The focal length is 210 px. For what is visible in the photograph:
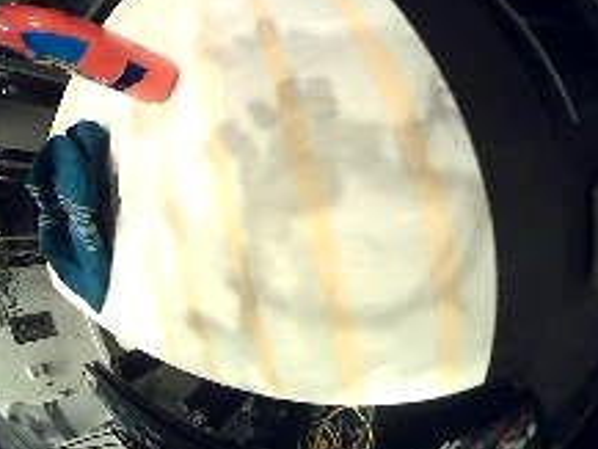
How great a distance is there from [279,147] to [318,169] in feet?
0.101

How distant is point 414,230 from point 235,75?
171 millimetres

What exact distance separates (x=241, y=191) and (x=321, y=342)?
0.391 ft

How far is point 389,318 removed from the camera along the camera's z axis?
0.387 feet

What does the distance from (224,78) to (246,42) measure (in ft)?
0.124

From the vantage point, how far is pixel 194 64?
0.151 m

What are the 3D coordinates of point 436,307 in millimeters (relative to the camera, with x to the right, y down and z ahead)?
(81, 51, 109)

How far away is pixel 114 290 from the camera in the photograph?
239 mm

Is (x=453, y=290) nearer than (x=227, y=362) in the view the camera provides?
Yes

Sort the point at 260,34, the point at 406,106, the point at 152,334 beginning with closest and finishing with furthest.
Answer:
the point at 406,106, the point at 260,34, the point at 152,334

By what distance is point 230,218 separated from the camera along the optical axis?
149 mm

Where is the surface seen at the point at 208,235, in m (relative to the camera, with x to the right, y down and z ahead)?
(-0.072, 0.010, 0.158)

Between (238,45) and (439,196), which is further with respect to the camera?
(238,45)

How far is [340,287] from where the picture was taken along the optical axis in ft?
0.415

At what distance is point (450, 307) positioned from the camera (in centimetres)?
10.6

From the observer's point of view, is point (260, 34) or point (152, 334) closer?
point (260, 34)

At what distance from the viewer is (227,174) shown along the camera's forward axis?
0.147 metres

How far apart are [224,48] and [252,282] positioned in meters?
0.202

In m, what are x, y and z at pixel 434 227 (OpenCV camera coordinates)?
(0.075, 0.004, 0.106)

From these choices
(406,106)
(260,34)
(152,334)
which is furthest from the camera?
(152,334)

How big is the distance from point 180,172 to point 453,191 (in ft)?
0.671

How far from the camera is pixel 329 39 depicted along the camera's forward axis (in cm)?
11.1

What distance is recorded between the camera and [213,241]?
0.157 metres
